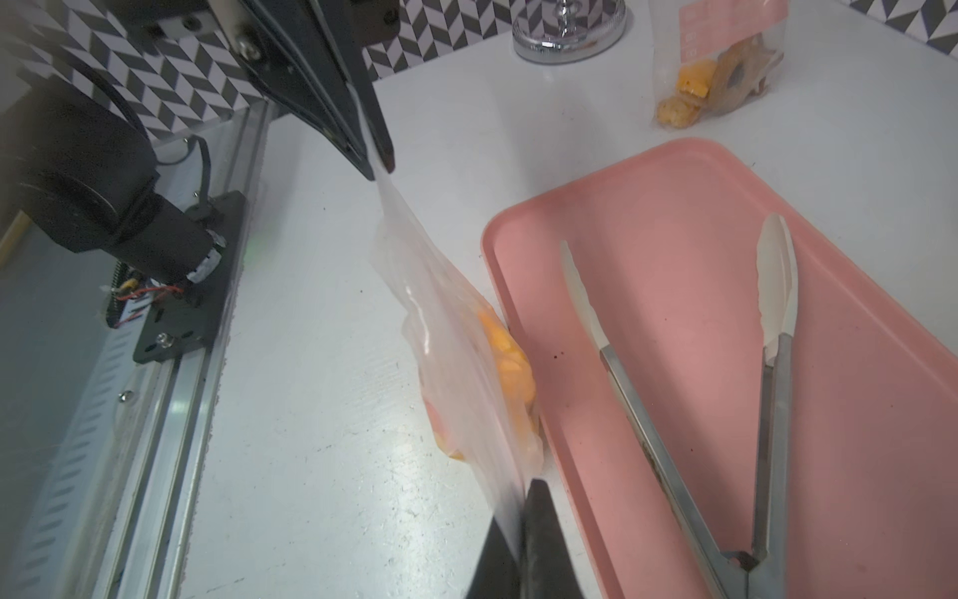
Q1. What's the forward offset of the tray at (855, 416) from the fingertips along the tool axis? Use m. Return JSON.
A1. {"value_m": 0.082}

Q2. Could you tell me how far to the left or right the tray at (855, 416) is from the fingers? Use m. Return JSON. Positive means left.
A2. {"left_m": -0.194}

